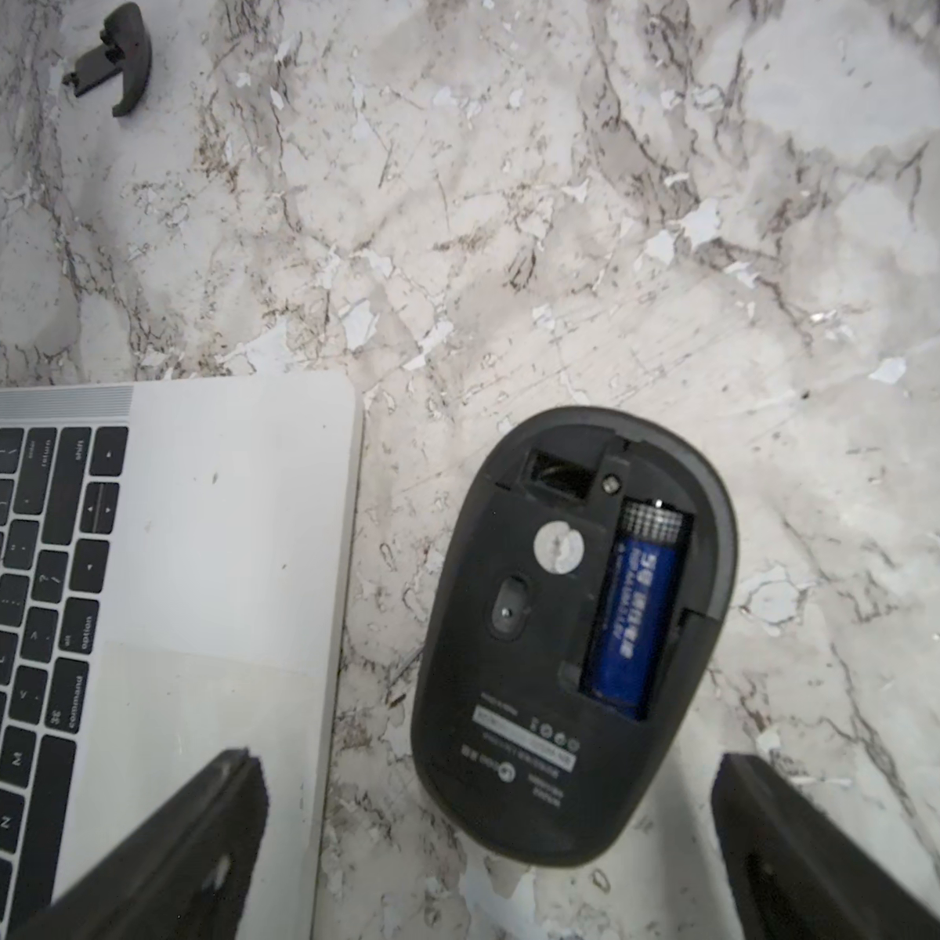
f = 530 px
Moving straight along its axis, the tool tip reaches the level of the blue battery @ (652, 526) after 2.9cm.
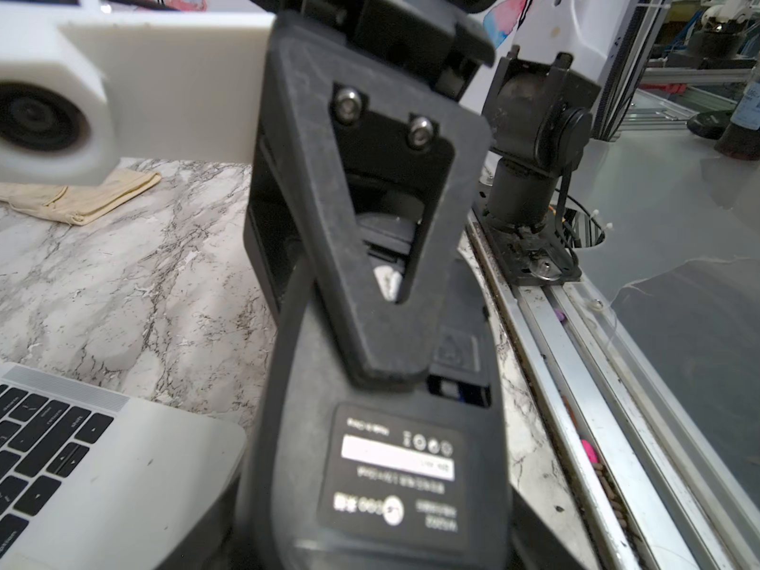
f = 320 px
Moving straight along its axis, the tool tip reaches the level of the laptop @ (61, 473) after 6.0cm.
